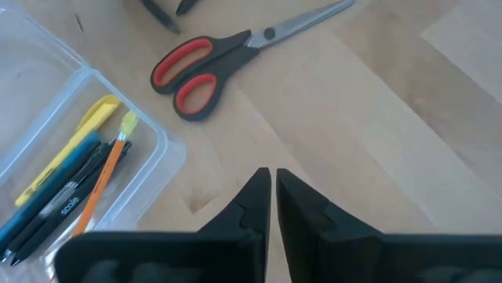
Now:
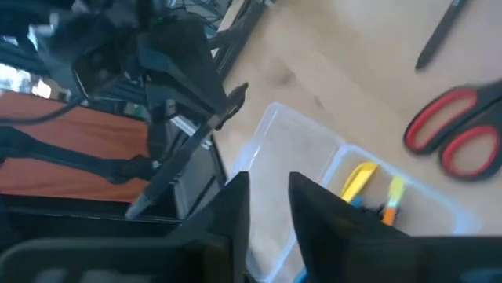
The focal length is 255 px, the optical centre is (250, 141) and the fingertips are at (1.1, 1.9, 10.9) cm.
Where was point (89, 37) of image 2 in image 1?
out of view
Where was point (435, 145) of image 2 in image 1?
[175, 86]
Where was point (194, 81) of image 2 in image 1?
out of view
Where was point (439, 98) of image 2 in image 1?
[186, 43]
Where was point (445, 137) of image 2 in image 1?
[183, 81]
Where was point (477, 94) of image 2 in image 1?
[212, 46]
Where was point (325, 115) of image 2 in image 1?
[82, 39]
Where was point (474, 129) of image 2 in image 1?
[202, 76]
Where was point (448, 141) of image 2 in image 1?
[183, 83]
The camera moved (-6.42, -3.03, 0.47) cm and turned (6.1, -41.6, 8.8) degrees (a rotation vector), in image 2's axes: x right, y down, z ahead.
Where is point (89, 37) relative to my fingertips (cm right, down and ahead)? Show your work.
Same point in image 1: out of view, so can't triangulate
Depth by eye ≈ 19.1 cm
Right of the camera ≈ -12.3 cm
Down from the camera ≈ -7.9 cm
From the fingertips = (right, down, depth) - fingertips = (-12.3, -7.9, 19.1) - (1.1, 1.9, 10.9) = (-13.4, -9.8, 8.2) cm
Between the fingers? no
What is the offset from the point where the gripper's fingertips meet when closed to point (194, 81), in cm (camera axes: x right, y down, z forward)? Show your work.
Same point in image 1: out of view, so can't triangulate
Depth by eye ≈ 20.1 cm
Right of the camera = (x - centre x) * depth / focal length = (194 - 250) * 20.1 / 255 = -4.4 cm
Down from the camera = (y - centre y) * depth / focal length = (81 - 141) * 20.1 / 255 = -4.7 cm
From the fingertips = (right, down, depth) - fingertips = (-4.4, -4.7, 20.1) - (1.1, 1.9, 10.9) = (-5.5, -6.6, 9.2) cm
Between the fingers? no
